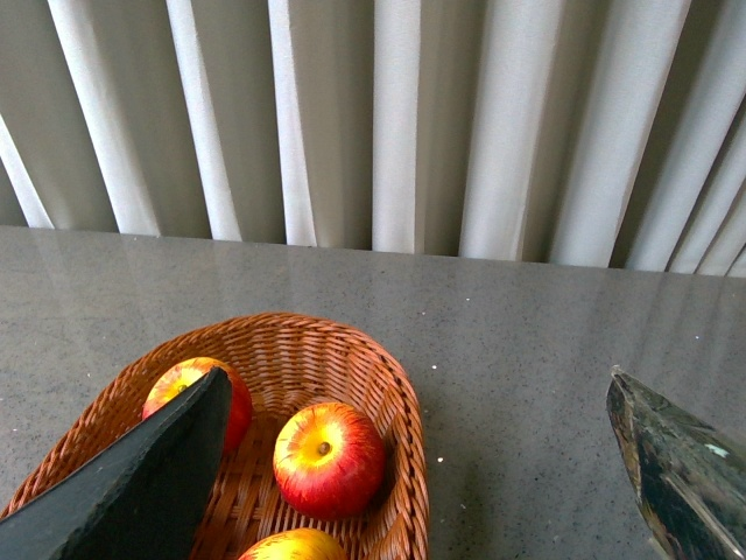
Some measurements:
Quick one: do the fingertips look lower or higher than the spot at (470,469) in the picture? higher
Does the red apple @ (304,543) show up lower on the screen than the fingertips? yep
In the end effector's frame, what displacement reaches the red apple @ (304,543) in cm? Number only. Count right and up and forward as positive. -4.2, -15.3, 5.6
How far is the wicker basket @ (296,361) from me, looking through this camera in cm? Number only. 41.3
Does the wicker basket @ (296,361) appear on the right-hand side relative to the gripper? nope
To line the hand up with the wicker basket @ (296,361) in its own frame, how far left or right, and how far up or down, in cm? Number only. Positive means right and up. -7.6, -19.5
